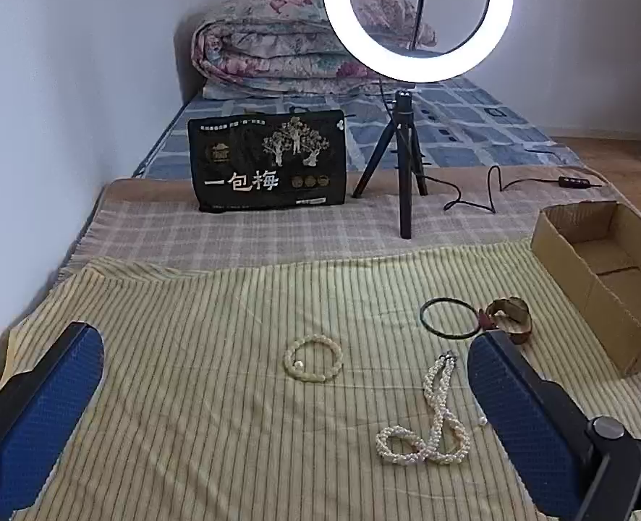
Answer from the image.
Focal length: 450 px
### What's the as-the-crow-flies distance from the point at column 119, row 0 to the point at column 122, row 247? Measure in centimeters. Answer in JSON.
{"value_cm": 50.4}

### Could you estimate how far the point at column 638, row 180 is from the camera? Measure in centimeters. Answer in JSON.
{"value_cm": 153.1}

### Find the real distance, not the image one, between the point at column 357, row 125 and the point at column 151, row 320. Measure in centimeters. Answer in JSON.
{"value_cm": 76.8}

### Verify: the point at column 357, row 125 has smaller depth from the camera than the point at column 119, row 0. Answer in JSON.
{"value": false}

